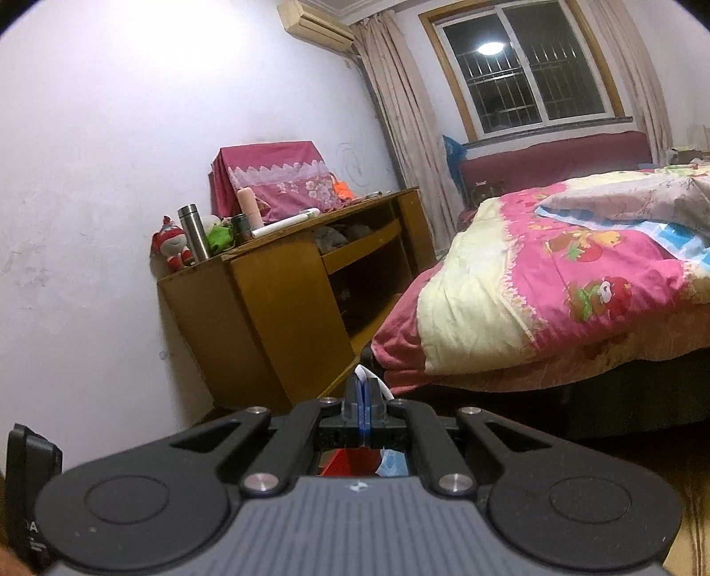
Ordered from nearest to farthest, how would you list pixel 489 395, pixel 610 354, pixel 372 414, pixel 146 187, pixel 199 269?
pixel 372 414
pixel 610 354
pixel 489 395
pixel 199 269
pixel 146 187

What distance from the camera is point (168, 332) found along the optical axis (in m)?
1.039

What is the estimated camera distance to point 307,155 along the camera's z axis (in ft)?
5.290

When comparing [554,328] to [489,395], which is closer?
[554,328]

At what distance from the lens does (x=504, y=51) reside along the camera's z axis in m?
2.107

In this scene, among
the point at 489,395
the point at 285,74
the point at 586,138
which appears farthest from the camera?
the point at 586,138

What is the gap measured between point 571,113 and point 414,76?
143.3cm

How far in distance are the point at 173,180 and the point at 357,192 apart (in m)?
1.420

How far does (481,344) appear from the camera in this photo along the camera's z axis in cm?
46.8

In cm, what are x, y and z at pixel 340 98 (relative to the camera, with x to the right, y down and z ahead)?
(-14.0, -158.4, 213.3)

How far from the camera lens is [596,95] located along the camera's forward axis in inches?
72.64

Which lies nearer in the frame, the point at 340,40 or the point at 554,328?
the point at 554,328

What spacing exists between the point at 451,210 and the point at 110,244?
2.455m

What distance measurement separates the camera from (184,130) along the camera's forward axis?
1.115 m

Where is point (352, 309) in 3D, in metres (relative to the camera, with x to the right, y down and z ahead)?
(-0.032, 0.010, 1.600)

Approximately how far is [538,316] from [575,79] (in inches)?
117.34

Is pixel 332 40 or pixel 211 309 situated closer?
pixel 211 309

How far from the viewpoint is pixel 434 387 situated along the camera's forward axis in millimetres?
553

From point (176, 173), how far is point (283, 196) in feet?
1.645

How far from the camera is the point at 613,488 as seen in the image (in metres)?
0.043

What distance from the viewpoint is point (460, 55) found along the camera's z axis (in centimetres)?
232.0

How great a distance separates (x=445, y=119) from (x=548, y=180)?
1055 millimetres

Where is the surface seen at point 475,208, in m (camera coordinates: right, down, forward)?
(0.907, -0.780, 2.389)
